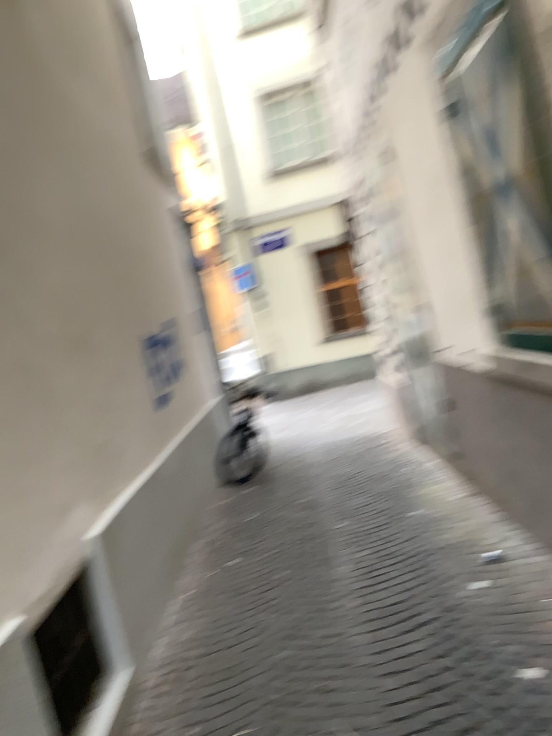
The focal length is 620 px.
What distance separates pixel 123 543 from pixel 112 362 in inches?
45.7

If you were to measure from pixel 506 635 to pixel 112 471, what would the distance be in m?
1.96

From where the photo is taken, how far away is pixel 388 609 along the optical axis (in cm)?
304

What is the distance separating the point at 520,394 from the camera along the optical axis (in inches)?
128

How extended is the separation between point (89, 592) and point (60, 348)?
3.46 ft

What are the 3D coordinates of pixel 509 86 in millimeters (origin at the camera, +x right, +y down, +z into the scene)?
(939, -1132, 2502)

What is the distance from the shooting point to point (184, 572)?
394 centimetres

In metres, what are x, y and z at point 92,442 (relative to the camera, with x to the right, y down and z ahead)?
(-0.87, 0.36, 2.91)

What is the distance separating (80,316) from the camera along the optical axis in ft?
10.3

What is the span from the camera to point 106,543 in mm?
2680

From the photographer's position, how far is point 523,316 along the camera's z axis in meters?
2.88

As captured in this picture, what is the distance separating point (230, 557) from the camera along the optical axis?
4109mm

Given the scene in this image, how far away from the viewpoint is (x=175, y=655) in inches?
116

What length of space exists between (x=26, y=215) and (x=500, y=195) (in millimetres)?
2130

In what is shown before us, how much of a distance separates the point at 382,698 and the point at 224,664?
2.56ft

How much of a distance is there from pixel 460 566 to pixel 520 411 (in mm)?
887

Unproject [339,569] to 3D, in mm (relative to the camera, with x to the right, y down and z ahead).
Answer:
(368, 1203, 3654)

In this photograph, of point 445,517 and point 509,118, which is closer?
point 509,118

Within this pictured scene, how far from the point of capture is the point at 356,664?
8.66 feet
